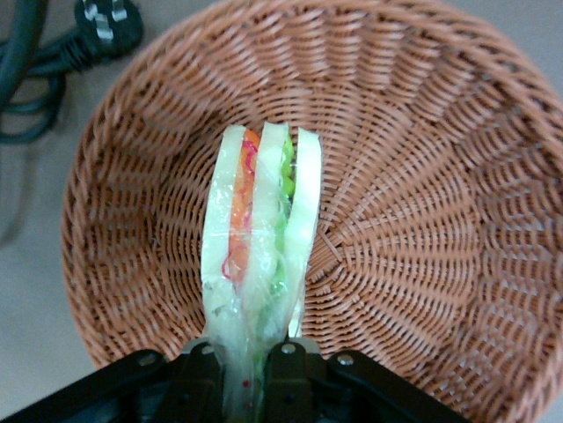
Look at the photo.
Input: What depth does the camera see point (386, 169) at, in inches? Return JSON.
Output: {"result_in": 8.2}
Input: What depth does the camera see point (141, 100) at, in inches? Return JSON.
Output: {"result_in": 7.3}
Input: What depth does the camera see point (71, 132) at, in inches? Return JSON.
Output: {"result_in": 9.6}
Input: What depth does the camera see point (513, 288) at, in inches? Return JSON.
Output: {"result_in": 7.8}
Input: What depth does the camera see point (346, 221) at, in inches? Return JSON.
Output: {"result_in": 8.5}
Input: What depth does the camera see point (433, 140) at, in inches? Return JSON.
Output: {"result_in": 8.1}
